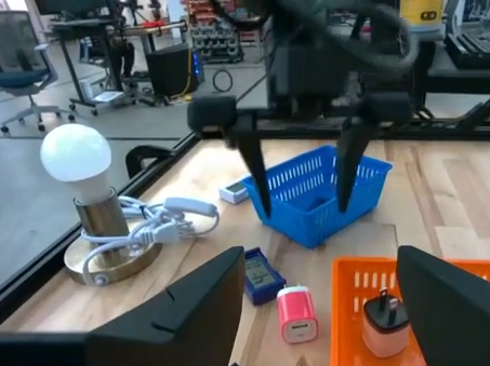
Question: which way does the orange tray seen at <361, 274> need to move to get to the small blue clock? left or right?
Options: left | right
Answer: left

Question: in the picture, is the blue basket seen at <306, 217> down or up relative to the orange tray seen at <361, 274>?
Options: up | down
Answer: up

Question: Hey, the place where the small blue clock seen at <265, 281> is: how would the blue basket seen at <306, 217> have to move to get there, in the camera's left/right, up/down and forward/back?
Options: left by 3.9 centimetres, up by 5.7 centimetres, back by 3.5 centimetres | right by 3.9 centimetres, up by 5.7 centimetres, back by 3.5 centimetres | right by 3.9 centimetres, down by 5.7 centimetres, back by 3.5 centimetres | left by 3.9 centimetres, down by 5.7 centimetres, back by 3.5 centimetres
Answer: left by 3.9 centimetres, down by 5.7 centimetres, back by 3.5 centimetres

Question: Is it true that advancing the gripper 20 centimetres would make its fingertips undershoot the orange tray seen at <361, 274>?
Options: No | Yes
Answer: No

